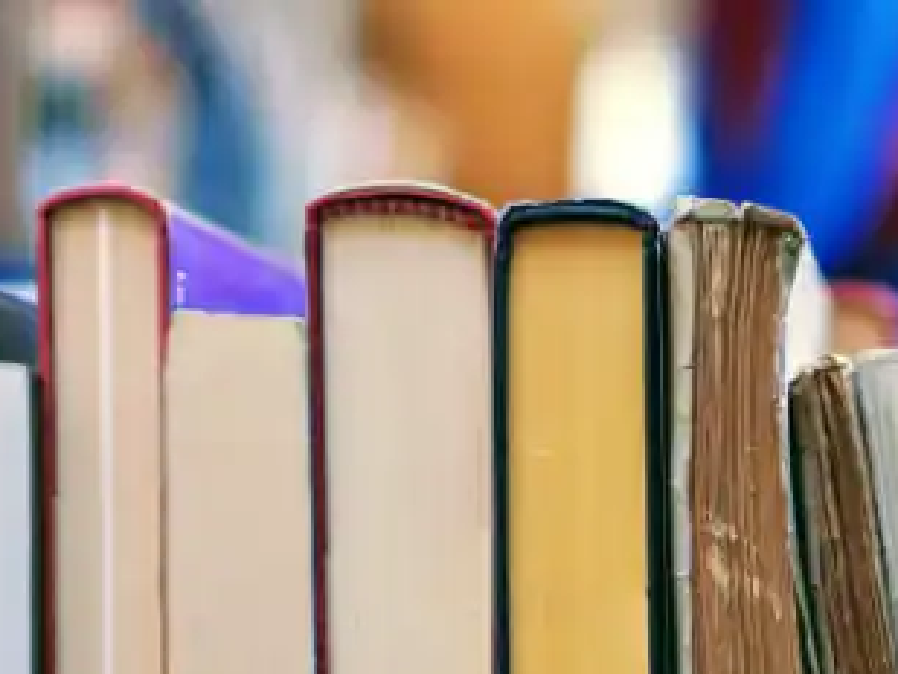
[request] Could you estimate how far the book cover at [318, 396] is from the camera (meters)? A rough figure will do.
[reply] Roughly 0.55 meters.
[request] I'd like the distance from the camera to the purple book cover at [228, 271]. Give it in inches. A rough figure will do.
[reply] Estimated at 24 inches.
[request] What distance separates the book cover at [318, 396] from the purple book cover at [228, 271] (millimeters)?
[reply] Straight line: 83 millimeters.
